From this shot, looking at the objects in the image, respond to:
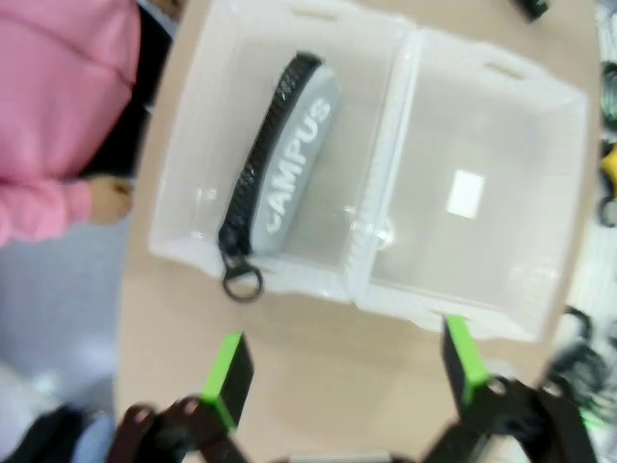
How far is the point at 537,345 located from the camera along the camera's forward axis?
393 millimetres

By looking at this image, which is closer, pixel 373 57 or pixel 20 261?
pixel 373 57

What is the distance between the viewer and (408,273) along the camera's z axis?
0.39 meters

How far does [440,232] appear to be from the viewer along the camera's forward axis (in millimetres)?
385

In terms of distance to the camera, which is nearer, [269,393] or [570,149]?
[570,149]

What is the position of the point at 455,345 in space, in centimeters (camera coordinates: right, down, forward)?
(5.4, 4.0, 11.7)

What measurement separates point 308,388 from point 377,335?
0.364ft

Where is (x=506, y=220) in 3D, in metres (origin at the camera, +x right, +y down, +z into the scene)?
(0.239, -0.021, 0.379)

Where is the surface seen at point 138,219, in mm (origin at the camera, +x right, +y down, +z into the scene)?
(-217, -23, 406)

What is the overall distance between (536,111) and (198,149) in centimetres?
41.5

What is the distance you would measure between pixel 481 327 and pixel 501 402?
0.27 m

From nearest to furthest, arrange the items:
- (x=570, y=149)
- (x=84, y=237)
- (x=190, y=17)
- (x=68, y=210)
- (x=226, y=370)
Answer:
1. (x=226, y=370)
2. (x=570, y=149)
3. (x=190, y=17)
4. (x=68, y=210)
5. (x=84, y=237)

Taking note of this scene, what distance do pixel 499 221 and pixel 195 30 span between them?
448 mm

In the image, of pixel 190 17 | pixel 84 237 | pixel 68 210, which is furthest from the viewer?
pixel 84 237

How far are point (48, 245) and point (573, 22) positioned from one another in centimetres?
203.3

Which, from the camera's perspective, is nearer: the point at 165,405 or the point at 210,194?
the point at 210,194

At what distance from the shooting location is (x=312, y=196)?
1.277 ft

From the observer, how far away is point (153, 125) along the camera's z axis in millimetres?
392

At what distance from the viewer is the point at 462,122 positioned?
1.209 feet

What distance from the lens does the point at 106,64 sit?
38.6 centimetres

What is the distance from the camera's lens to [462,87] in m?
0.36

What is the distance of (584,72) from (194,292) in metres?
0.62

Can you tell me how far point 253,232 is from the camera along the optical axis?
31.2 centimetres
